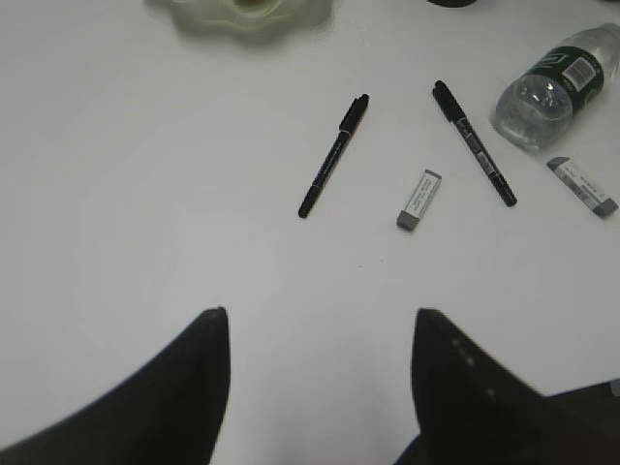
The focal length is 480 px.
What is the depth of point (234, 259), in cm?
36.3
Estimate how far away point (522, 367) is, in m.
0.336
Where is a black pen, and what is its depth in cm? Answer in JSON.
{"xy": [442, 94], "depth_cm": 44.7}
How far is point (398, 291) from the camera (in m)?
0.358
